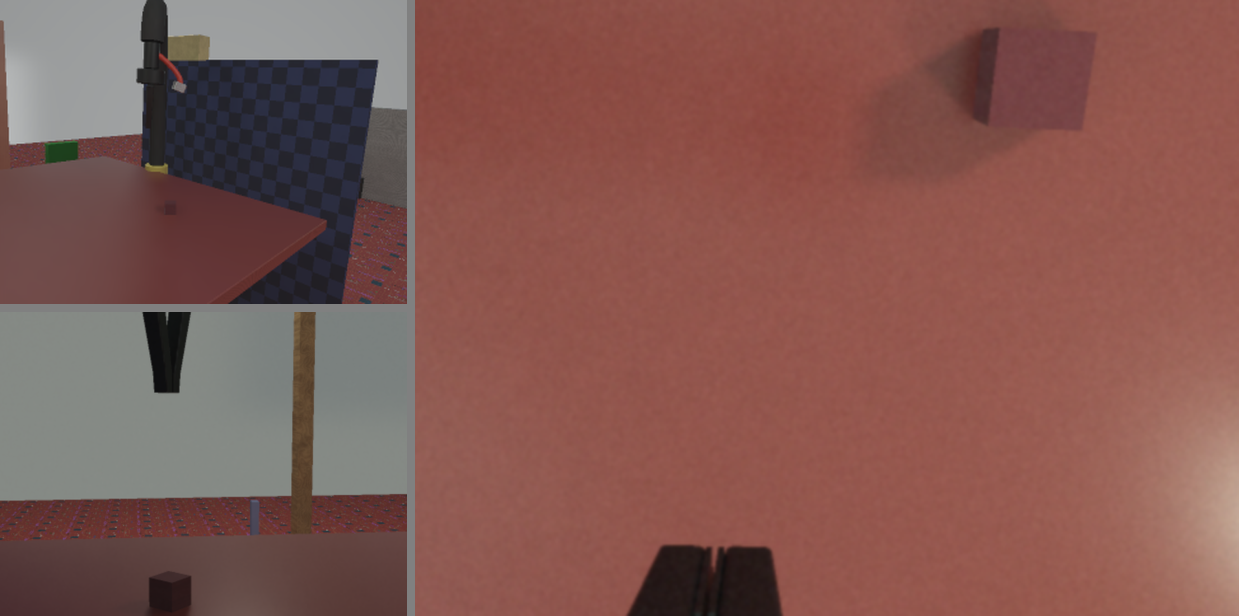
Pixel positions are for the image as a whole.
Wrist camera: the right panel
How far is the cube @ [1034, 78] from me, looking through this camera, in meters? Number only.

0.279

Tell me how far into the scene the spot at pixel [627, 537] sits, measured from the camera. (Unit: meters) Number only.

0.362

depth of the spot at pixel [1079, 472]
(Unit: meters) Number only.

0.354

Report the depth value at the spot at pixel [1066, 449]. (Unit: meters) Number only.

0.351

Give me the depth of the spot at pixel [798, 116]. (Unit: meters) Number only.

0.311

